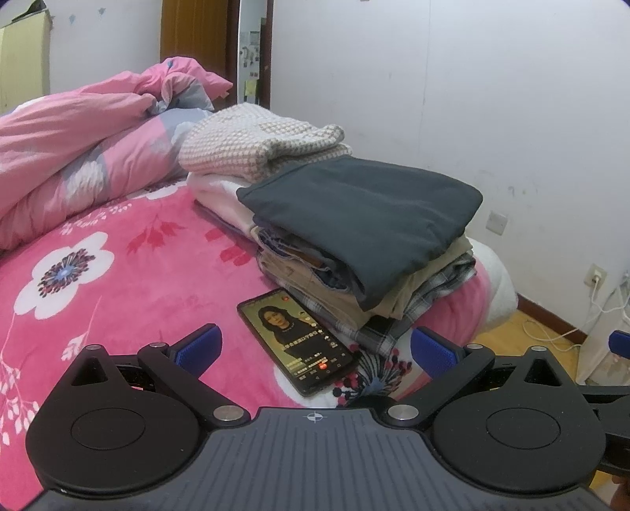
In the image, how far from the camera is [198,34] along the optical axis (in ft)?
5.252

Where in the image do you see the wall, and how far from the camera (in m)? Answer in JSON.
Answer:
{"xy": [473, 98], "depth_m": 0.920}

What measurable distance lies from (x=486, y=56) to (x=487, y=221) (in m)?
0.713

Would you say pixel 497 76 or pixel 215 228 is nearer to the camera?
pixel 215 228

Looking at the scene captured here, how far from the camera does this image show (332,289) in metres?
0.283

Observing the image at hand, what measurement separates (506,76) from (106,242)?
53.00 inches

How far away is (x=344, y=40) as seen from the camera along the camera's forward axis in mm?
1184

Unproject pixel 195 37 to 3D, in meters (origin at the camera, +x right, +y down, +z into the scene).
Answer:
(-0.909, -1.670, 1.601)

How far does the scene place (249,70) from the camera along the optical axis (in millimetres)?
2099

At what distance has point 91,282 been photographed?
0.364m

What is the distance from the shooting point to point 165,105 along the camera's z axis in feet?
2.348

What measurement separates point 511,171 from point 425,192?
2.993ft

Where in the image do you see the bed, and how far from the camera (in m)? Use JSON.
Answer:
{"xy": [118, 275], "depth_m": 0.382}

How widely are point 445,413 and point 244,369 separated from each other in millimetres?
241

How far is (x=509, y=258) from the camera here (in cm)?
110.5

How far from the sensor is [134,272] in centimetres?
39.0

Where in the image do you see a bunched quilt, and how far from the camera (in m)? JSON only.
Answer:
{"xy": [79, 149], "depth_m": 0.505}

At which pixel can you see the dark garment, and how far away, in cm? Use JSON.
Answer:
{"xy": [366, 220], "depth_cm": 26.7}

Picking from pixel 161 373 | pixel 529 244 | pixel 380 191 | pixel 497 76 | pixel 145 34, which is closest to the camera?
pixel 161 373

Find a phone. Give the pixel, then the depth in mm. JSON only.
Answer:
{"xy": [299, 340], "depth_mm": 293}

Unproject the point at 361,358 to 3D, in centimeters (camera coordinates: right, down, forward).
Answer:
(4.6, 10.1, 28.4)

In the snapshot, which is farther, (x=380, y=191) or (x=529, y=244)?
(x=529, y=244)
